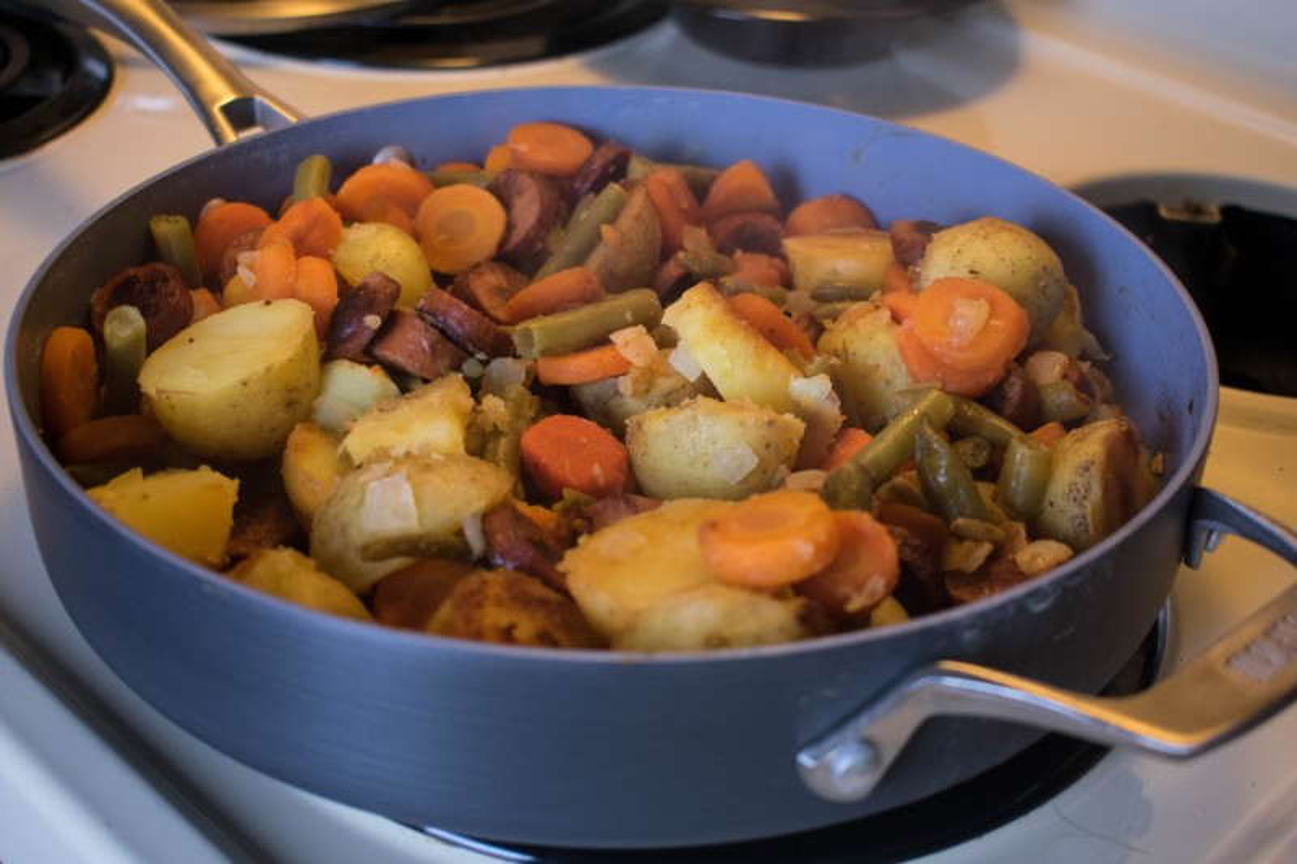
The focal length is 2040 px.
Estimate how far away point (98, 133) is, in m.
0.770
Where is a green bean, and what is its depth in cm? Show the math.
Location: (586, 323)
Edge pixels: (514, 346), (660, 302)
Span in the image = √((660 − 514)² + (346 − 302)²) = 152 px
True span ≈ 4.3 cm
Depth = focal length × true span ÷ span in the image = 2040 × 4.3 ÷ 152 = 57.7 cm
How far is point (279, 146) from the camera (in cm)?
63.7
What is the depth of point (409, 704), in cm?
43.2
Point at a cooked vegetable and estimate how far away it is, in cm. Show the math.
Location: (237, 380)
Edge pixels: (159, 420), (315, 337)
Span in the image = √((315 − 159)² + (420 − 337)²) = 177 px
True span ≈ 4.7 cm
Depth = focal length × true span ÷ span in the image = 2040 × 4.7 ÷ 177 = 54.2 cm
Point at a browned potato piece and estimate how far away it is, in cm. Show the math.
Location: (511, 613)
Edge pixels: (443, 603), (594, 631)
Span in the image = √((594 − 443)² + (631 − 603)²) = 154 px
True span ≈ 3.4 cm
Depth = focal length × true span ÷ span in the image = 2040 × 3.4 ÷ 154 = 45.0 cm
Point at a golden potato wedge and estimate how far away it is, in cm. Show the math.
Location: (402, 514)
Edge pixels: (312, 551), (508, 472)
Span in the image = √((508 − 312)² + (551 − 472)²) = 211 px
True span ≈ 5.1 cm
Depth = focal length × true span ÷ span in the image = 2040 × 5.1 ÷ 211 = 49.3 cm
